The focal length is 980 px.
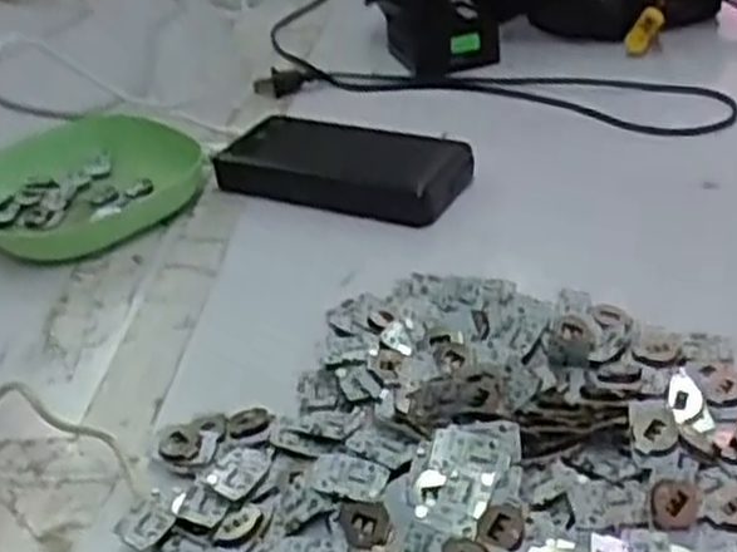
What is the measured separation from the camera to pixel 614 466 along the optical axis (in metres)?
0.379

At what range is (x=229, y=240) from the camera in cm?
58.4

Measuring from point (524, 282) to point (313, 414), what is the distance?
45.1cm

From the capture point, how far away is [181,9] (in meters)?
0.987

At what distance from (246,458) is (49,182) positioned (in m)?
0.331

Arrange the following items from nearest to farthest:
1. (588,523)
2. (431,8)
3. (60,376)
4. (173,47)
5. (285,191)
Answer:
1. (588,523)
2. (60,376)
3. (285,191)
4. (431,8)
5. (173,47)

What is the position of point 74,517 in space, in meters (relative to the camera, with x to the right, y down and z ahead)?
(-0.122, 0.100, 0.415)

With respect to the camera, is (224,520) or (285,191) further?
(285,191)

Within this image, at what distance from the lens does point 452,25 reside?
785 mm

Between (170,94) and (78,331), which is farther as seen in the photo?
(170,94)

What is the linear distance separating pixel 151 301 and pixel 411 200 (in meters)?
0.157

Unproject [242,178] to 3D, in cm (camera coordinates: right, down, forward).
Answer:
(-8.1, -6.3, 63.1)

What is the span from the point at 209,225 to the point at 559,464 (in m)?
0.305

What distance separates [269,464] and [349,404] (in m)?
0.047

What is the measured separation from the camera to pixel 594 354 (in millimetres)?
442

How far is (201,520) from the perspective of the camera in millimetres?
390

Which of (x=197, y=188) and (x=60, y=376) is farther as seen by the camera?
(x=197, y=188)

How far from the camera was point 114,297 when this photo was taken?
55.0cm

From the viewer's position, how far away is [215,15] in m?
0.955

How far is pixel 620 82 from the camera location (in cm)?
72.7

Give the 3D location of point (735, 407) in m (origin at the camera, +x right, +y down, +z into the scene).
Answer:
(0.156, 0.056, 0.412)

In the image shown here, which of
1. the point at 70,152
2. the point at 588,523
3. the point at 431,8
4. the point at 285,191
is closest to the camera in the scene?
the point at 588,523

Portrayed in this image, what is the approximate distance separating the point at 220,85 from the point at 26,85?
151 millimetres
